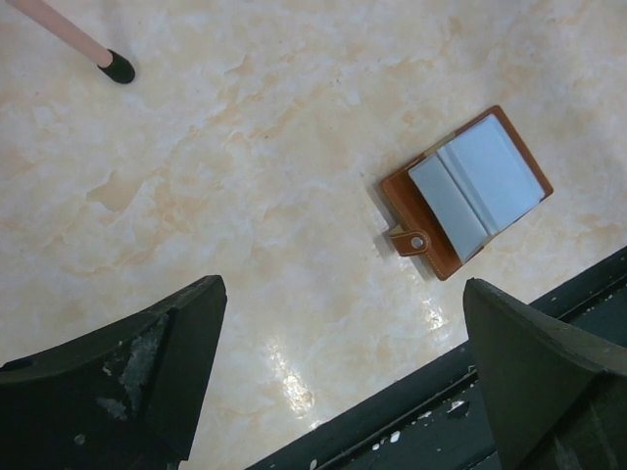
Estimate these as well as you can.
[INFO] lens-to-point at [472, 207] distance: 38.5 centimeters
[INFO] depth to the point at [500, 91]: 41.0 centimeters
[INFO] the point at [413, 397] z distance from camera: 37.1 centimeters
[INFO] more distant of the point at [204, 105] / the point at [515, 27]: the point at [515, 27]
